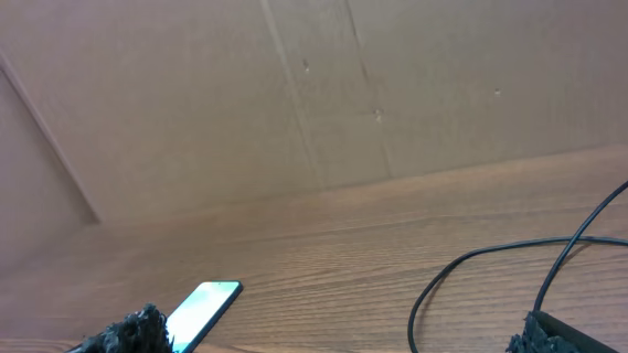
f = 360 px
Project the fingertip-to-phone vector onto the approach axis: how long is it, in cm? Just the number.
25.6
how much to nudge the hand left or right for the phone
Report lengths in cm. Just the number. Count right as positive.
-19.1
